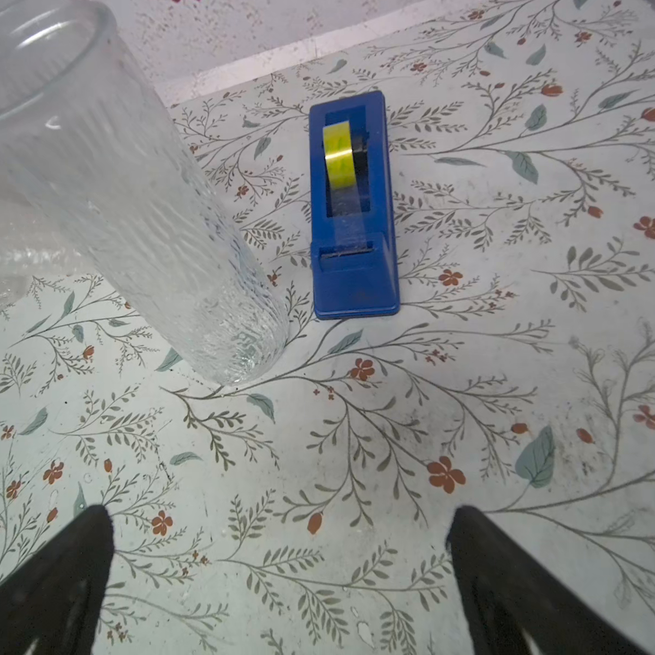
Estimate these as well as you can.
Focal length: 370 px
How far is the blue tape dispenser from the fingertips, broken down into sideways, up-down and forward-back? Use a full sentence. Answer: The hand-frame displacement from the fingertips to the blue tape dispenser is 1.6 inches right, 1.4 inches up and 6.3 inches forward.
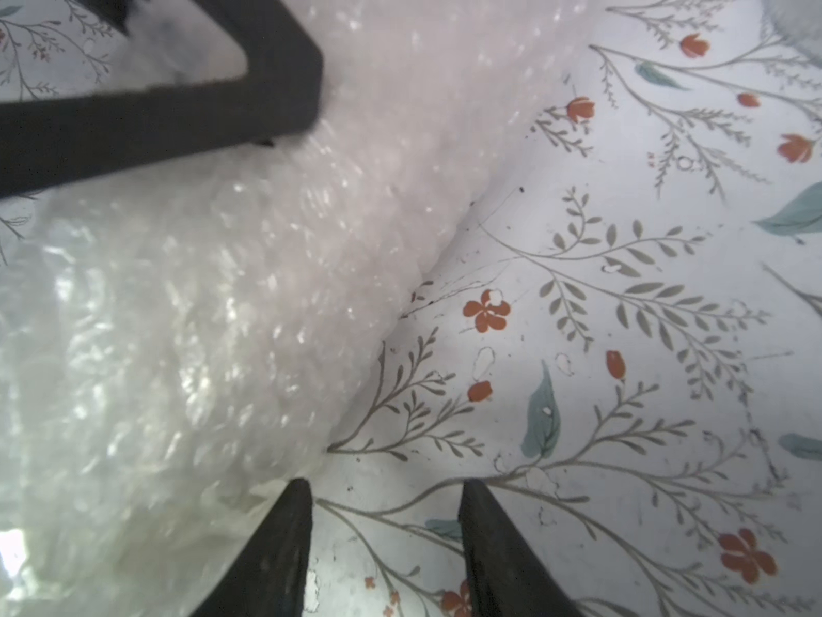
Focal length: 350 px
How far is the floral table cover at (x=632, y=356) from the fingertips, broken down into sideways, up-down and forward-back? Use a full sentence. Answer: The hand-frame displacement from the fingertips to the floral table cover is 3.5 inches right, 0.6 inches up and 1.7 inches forward.
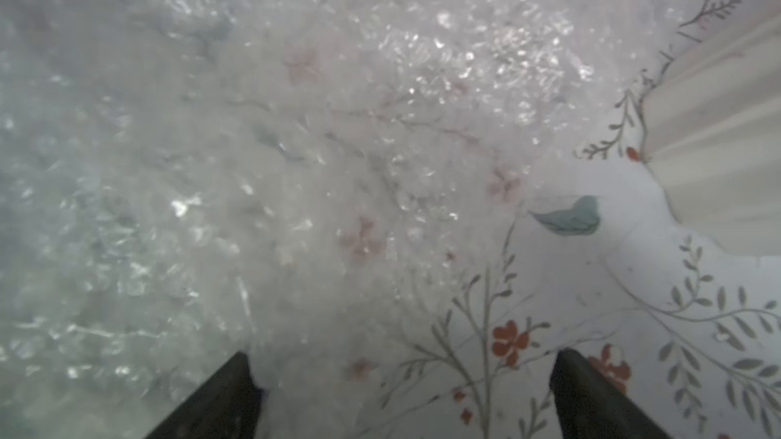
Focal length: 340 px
How far is the bubble wrap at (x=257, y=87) from the fingertips, broken down into sideways, up-down and forward-back? Use a full sentence. Answer: The hand-frame displacement from the fingertips to the bubble wrap is 2.2 inches left, 2.4 inches up and 2.3 inches forward.
